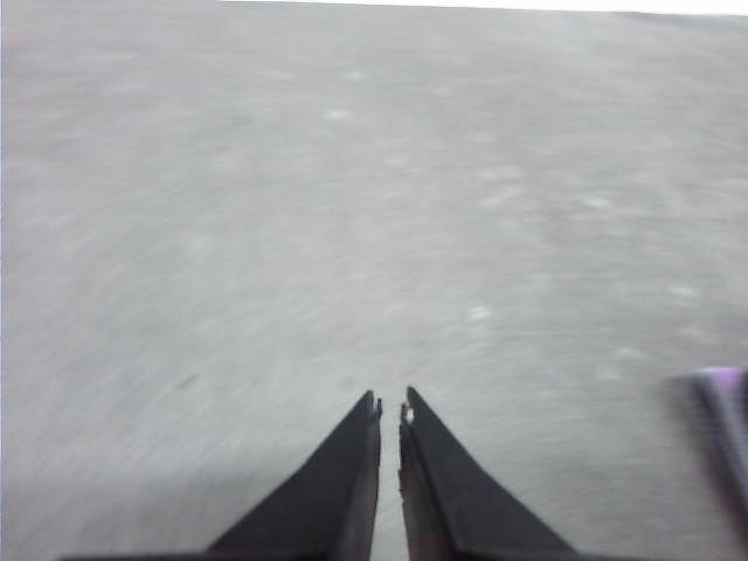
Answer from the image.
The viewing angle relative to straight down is 46 degrees.
